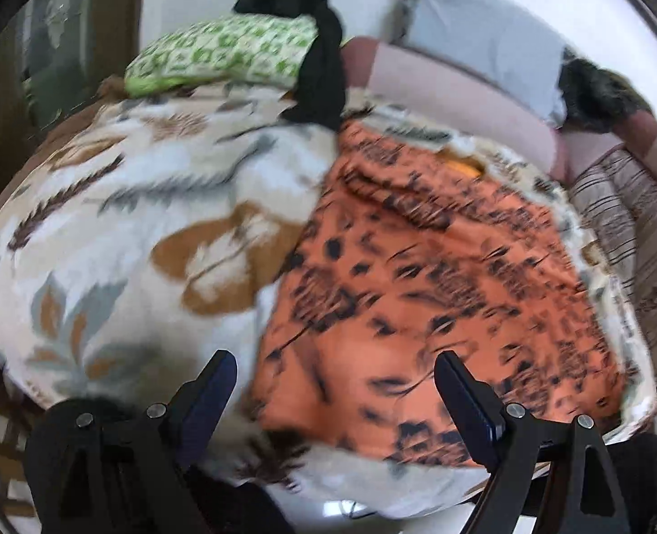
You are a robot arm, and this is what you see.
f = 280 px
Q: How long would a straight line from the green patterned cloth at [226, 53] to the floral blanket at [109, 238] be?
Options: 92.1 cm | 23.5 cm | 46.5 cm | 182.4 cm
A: 46.5 cm
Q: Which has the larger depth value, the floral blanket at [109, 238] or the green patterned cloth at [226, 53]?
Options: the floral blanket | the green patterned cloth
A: the green patterned cloth
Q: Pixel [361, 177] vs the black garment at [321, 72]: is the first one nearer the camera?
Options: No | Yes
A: Yes
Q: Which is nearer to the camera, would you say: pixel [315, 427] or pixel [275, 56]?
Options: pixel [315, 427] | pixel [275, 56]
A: pixel [315, 427]
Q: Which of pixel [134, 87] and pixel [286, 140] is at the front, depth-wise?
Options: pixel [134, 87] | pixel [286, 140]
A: pixel [286, 140]
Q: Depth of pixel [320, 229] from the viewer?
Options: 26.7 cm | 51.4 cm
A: 26.7 cm
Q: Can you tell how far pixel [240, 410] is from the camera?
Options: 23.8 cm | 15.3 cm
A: 15.3 cm
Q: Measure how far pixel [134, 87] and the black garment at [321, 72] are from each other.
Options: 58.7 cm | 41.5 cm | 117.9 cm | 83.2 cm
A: 41.5 cm
